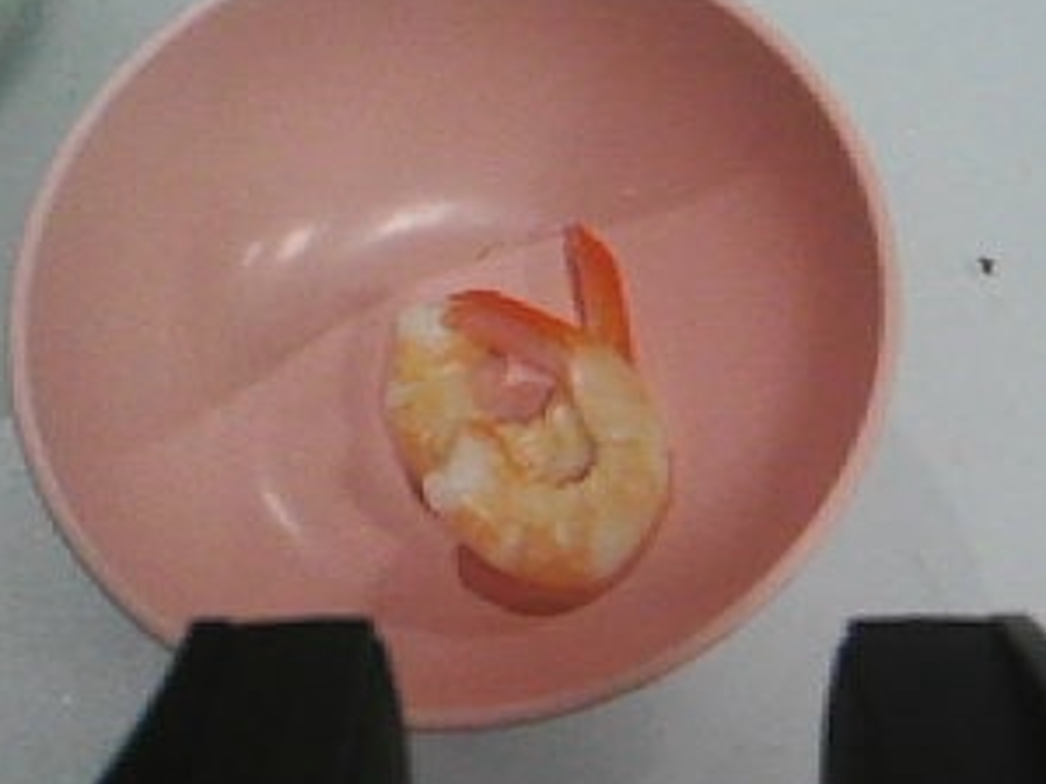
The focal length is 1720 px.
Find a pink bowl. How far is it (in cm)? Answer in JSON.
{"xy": [379, 124], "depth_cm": 31.4}
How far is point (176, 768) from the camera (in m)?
0.094
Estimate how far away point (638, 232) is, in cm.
31.8
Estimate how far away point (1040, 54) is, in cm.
34.9
